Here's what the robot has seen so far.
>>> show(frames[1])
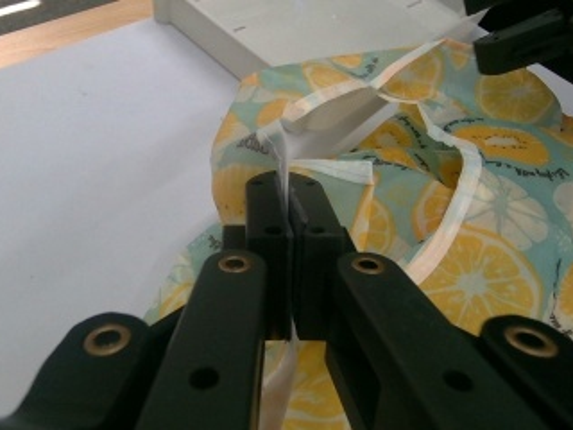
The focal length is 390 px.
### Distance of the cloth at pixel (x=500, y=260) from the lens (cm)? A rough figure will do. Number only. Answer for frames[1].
15

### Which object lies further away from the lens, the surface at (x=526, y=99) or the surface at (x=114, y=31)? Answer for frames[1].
surface at (x=114, y=31)

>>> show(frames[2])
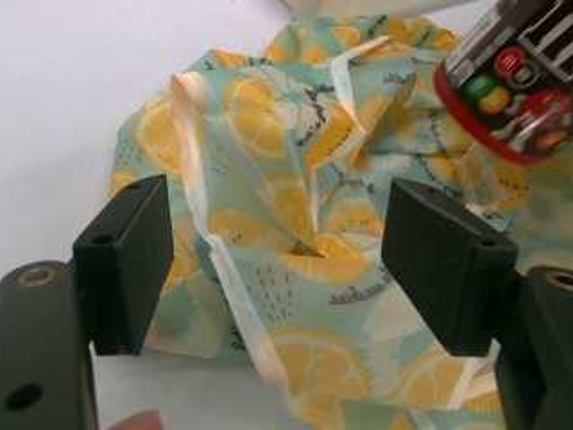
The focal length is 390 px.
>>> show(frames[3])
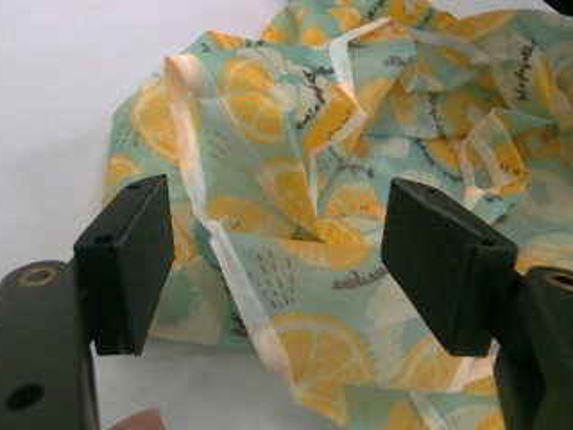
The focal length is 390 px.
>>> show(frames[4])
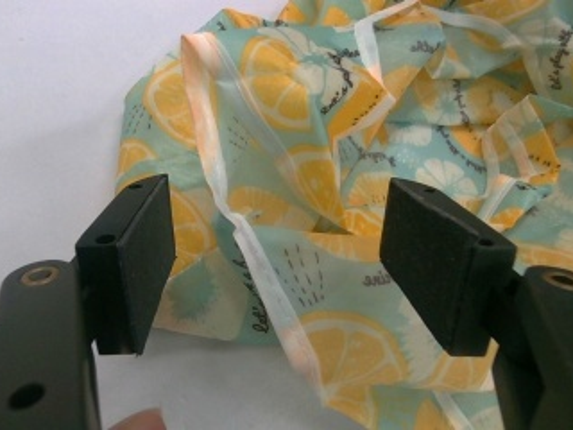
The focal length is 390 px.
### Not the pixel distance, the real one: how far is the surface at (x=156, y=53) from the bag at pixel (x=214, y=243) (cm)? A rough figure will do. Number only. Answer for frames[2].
18

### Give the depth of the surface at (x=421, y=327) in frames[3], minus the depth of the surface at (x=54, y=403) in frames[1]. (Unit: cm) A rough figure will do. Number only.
9

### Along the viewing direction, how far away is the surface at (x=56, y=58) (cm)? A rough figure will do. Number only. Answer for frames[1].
28

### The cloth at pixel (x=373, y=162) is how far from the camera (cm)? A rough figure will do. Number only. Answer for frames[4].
19

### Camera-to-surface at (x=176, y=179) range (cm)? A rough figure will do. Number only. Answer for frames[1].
25

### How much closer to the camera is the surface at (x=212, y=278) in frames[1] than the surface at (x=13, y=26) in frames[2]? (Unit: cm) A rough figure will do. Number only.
14

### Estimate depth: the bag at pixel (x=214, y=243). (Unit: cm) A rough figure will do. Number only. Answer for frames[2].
12

